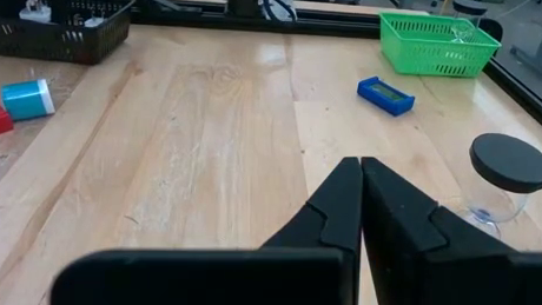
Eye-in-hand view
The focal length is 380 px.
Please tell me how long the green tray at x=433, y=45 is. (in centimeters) 16.0 centimetres
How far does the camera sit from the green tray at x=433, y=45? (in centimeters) 51.4 centimetres
